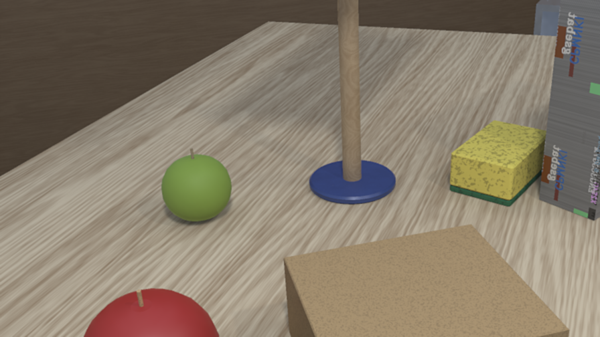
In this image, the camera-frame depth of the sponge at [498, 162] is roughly 616 mm.
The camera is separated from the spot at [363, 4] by 2867 mm.
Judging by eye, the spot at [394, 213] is 627 mm from the camera.
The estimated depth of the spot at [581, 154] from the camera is 584 mm.
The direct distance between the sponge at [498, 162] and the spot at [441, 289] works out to 233 mm.
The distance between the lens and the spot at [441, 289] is 416 mm.
